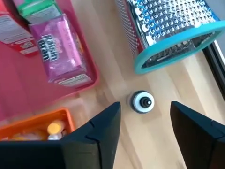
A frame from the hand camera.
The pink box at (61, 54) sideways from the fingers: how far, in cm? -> left 9.1 cm
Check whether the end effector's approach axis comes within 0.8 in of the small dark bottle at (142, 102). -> no
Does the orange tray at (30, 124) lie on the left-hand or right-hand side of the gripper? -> left
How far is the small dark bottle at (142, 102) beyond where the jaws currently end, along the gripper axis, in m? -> 0.084 m
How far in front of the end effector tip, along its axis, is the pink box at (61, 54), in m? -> 0.071 m
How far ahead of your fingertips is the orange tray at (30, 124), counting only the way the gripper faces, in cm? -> 10.1 cm
